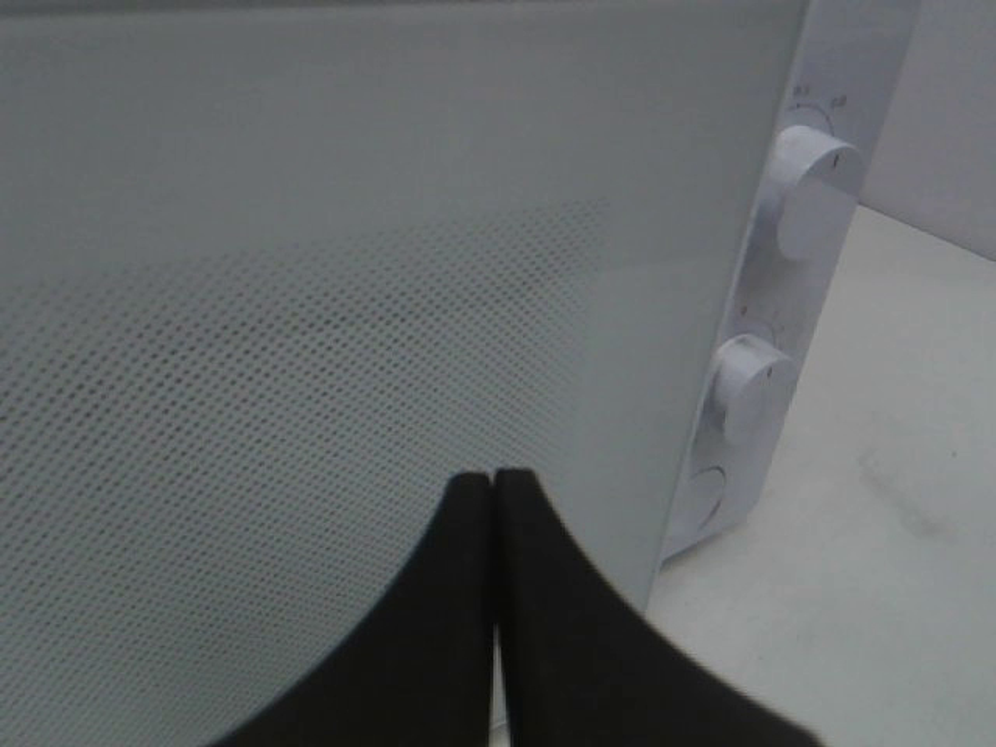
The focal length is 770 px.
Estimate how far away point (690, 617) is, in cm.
32.2
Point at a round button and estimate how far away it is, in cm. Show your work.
Location: (755, 372)
Opposite edges: (714, 418), (772, 347)
Apparent size = sqrt((772 - 714)^2 + (418 - 347)^2) = 92 px
Real size ≈ 3.1 cm
Depth = focal length * real size / apparent size = 770 * 3.1 / 92 = 25.9 cm
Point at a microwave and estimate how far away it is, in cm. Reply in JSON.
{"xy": [340, 256], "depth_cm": 14.0}
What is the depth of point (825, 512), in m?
0.376
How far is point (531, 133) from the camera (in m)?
0.146
